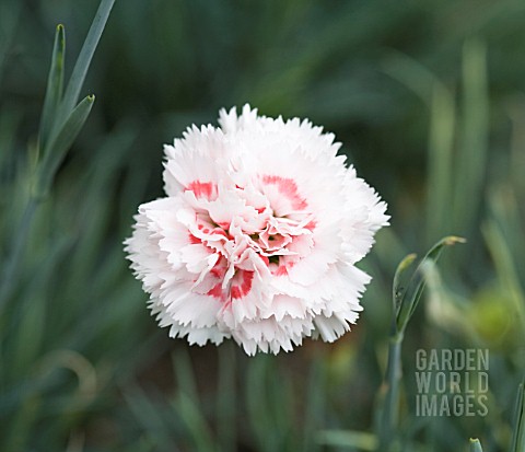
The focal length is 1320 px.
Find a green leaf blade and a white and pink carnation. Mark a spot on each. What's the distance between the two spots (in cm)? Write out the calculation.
Green leaf blade: pixel (54, 87), depth ≈ 26.9 cm
White and pink carnation: pixel (256, 234), depth ≈ 24.6 cm
Difference in the image plane ≈ 5.1 cm
Depth difference = 26.9 - 24.6 = 2.3 cm
Distance = sqrt(difference in the image plane^2 + depth difference^2) = sqrt(5.1^2 + 2.3^2) = 5.6 cm
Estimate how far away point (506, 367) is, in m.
0.353
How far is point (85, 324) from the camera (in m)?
0.378
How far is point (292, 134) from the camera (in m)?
0.249
